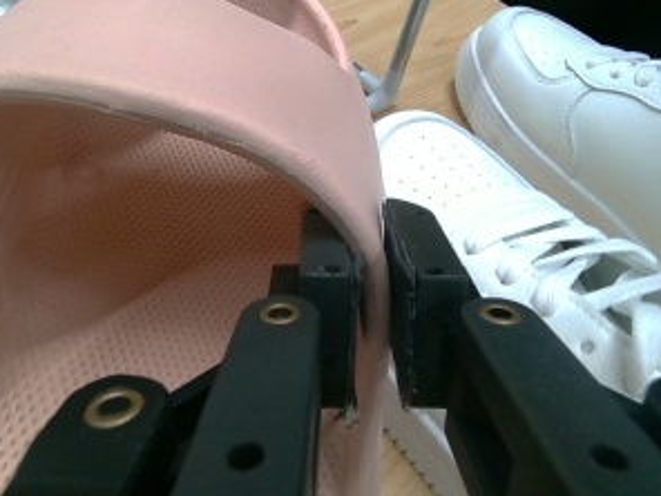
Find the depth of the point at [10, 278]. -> Roughly 11 cm
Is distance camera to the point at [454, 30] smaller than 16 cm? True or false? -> False
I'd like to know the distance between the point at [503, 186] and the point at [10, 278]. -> Roughly 17 cm
